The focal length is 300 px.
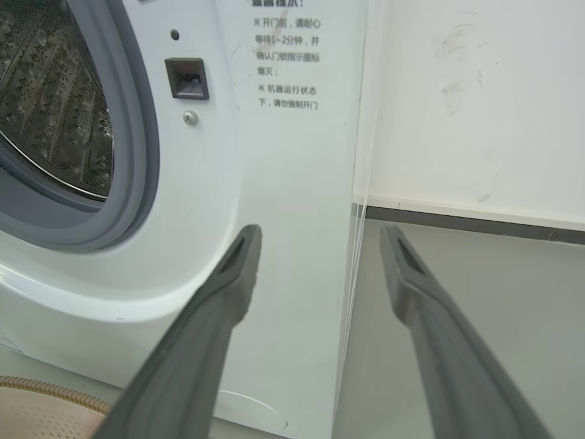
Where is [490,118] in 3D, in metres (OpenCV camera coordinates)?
(0.456, -0.234, 0.650)

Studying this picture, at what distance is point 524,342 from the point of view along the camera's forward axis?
0.53 metres

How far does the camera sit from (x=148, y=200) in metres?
0.24

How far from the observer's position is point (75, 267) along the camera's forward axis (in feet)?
1.11

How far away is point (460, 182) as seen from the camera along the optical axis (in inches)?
29.31

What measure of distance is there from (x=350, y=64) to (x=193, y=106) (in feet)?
0.34

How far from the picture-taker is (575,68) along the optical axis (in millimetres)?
551

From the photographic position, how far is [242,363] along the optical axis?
0.32m

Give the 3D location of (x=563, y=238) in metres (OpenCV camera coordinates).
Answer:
(0.723, 0.050, 0.729)

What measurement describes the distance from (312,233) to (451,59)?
0.65 m

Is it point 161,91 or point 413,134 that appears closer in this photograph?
point 161,91

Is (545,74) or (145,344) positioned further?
(545,74)

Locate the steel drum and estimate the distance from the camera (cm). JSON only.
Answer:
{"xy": [36, 92], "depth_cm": 52.8}

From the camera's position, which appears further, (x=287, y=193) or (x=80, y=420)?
(x=80, y=420)

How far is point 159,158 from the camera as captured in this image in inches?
8.59

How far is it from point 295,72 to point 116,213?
201mm

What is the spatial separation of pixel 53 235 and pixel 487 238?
2.970ft

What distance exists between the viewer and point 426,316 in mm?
74
